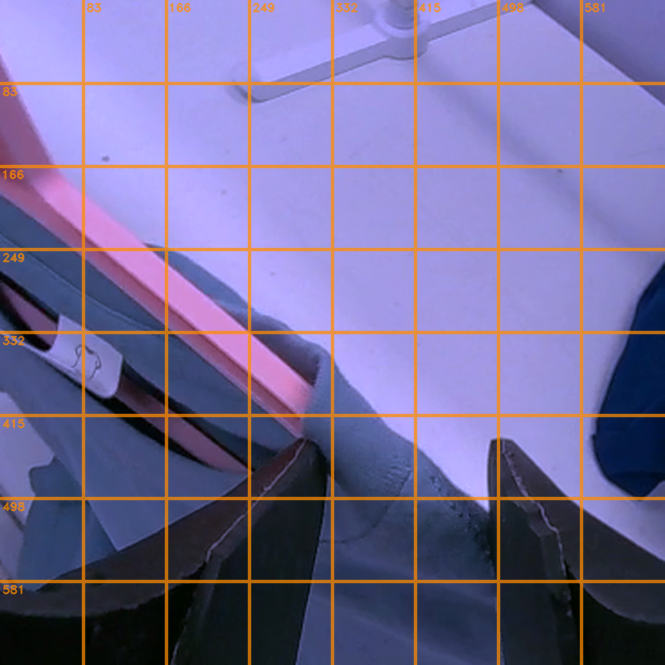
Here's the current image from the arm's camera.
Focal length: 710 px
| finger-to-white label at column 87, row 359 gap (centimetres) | 9.7 |
